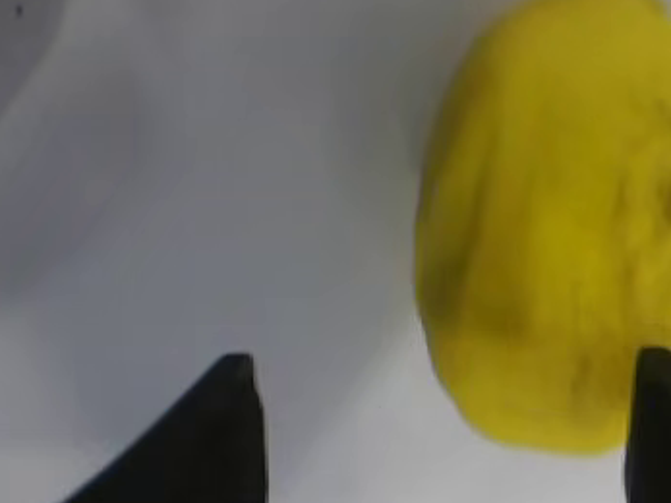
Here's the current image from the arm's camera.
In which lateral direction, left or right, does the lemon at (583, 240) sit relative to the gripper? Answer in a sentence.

The side of the gripper that the lemon at (583, 240) is on is the right.

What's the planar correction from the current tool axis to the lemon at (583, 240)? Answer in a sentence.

In the tool frame, pointing the fingers straight at the lemon at (583, 240) calls for a shift of 1.9 cm right and 2.1 cm up.

